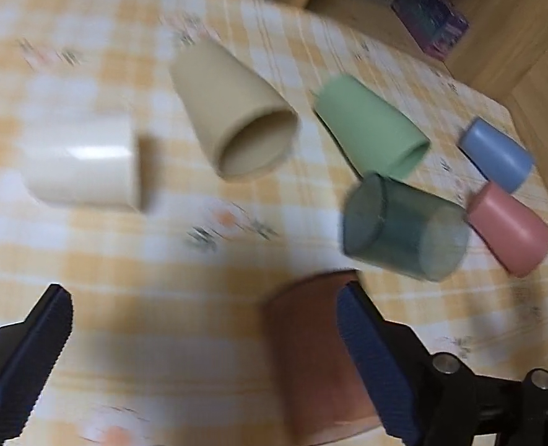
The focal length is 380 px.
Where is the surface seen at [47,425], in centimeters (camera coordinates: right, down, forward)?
(-11.5, 11.5, 15.8)

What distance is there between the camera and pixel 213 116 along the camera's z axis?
252 mm

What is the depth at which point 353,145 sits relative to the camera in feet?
1.108

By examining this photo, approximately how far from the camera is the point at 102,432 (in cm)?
17.1

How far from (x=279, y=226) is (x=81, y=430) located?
7.79 inches

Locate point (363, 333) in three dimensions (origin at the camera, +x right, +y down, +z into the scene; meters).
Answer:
(0.025, 0.030, 0.099)

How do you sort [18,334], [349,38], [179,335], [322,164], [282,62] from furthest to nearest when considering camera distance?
[349,38]
[282,62]
[322,164]
[179,335]
[18,334]

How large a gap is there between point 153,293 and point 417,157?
0.274 metres

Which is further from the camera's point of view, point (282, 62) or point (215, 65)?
point (282, 62)

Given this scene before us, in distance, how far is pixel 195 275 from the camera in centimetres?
24.3

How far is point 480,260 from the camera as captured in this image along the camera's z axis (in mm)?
392

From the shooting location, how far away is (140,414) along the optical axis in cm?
18.6

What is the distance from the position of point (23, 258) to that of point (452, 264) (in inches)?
12.27

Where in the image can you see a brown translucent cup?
(313,358)

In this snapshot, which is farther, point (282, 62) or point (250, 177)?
point (282, 62)

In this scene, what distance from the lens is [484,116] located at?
632mm

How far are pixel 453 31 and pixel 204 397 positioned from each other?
80.4 cm

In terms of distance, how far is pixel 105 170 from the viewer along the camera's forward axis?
193mm
